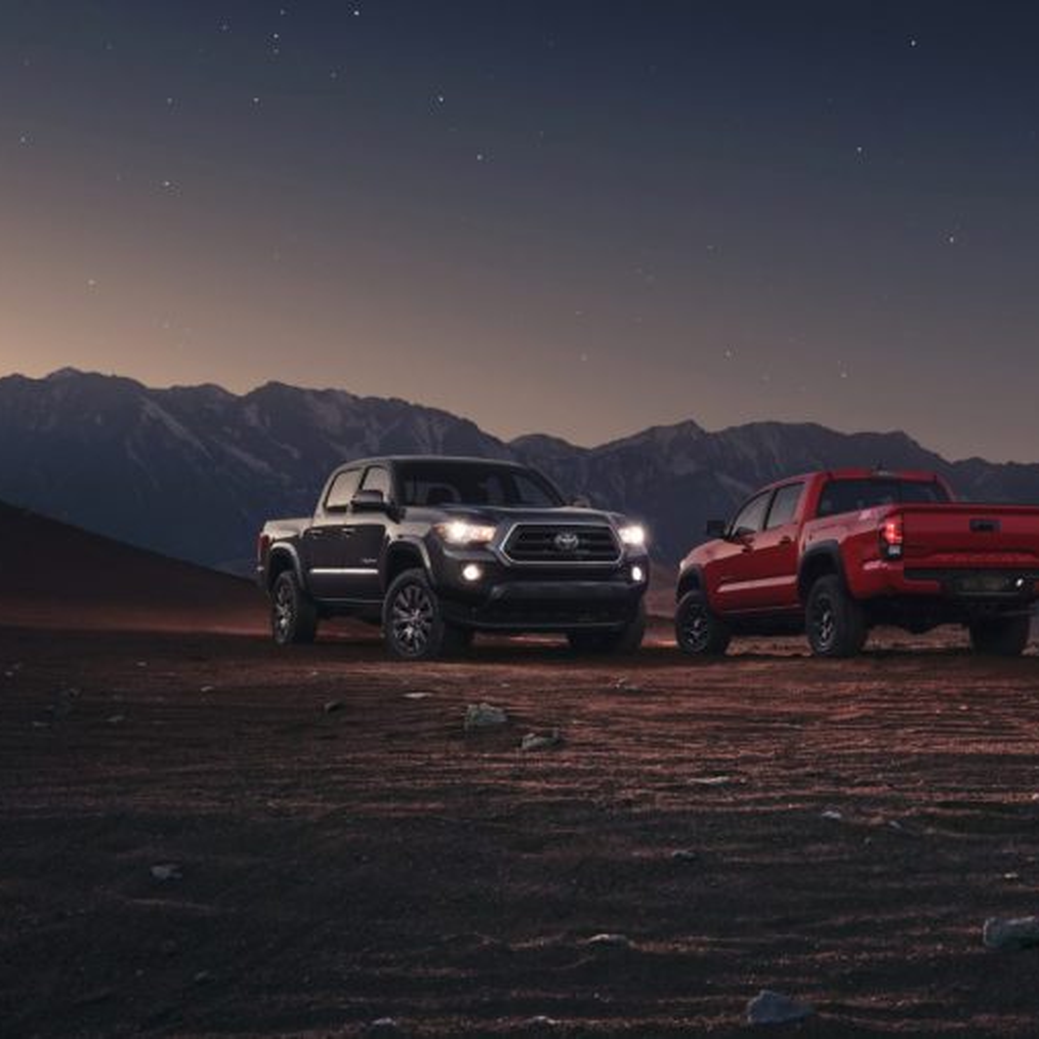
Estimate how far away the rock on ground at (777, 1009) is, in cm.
460.5
